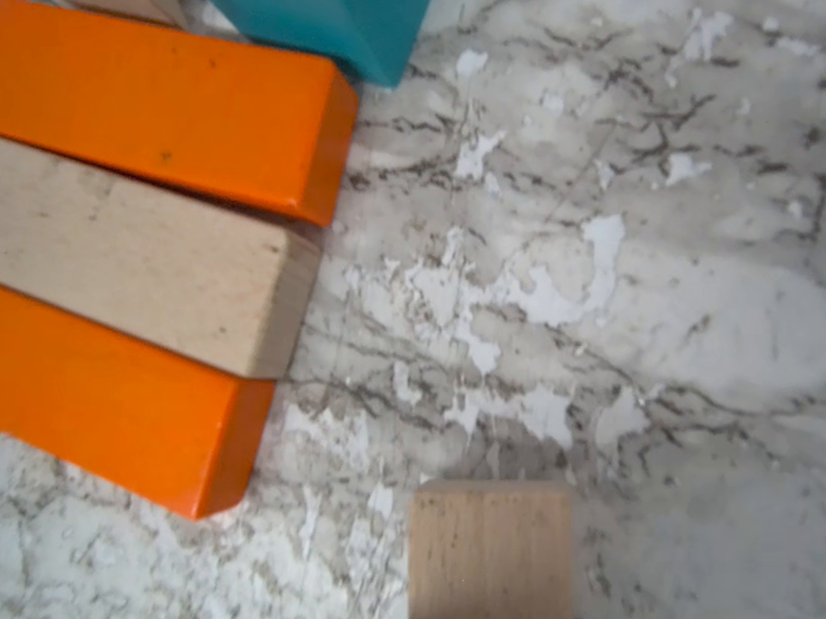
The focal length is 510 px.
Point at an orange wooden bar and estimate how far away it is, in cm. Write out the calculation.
Location: (132, 411)
Endpoints: (52, 453), (98, 325)
Apparent size = √((98 - 52)² + (453 - 325)²) = 136 px
Physical size ≈ 2.7 cm
Depth = focal length · physical size / apparent size = 510 · 2.7 / 136 = 10.1 cm
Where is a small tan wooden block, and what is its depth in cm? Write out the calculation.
Location: (153, 261)
Endpoints: (97, 321), (144, 182)
Apparent size = √((144 - 97)² + (321 - 182)²) = 147 px
Physical size ≈ 2.8 cm
Depth = focal length · physical size / apparent size = 510 · 2.8 / 147 = 9.7 cm
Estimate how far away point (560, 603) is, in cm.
7.9
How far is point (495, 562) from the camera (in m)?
0.08
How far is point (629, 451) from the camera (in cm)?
10.0
